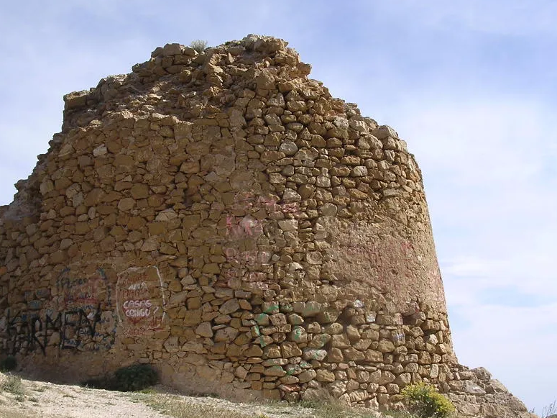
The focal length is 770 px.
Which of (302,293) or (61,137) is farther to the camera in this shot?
(61,137)

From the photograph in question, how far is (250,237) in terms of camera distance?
393 inches

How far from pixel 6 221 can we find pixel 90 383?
3.52 meters

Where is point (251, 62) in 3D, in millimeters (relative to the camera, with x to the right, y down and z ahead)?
(-394, -2098, 11119)

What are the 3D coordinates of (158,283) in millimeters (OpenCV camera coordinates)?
(-1575, 980, 10048)

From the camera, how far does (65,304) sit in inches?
423

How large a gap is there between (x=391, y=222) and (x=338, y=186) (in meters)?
1.00

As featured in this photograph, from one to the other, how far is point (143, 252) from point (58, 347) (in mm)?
1924

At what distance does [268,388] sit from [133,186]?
129 inches

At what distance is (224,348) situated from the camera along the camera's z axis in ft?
31.8

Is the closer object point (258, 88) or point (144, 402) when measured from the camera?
point (144, 402)

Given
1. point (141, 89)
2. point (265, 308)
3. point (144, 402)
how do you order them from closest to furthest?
point (144, 402) → point (265, 308) → point (141, 89)

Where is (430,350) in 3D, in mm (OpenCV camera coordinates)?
(2128, 1989, 10884)

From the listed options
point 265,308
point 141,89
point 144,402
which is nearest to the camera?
point 144,402

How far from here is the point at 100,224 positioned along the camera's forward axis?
10.6 meters

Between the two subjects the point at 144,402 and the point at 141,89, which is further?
the point at 141,89

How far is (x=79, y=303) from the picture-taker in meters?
10.6

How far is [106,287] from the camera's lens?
10.4 metres

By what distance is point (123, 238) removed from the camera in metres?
10.4

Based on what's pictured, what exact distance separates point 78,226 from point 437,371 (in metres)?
5.46

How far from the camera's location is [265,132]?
10420 mm

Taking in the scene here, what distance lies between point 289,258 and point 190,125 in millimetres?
2268

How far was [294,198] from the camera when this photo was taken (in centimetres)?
1024
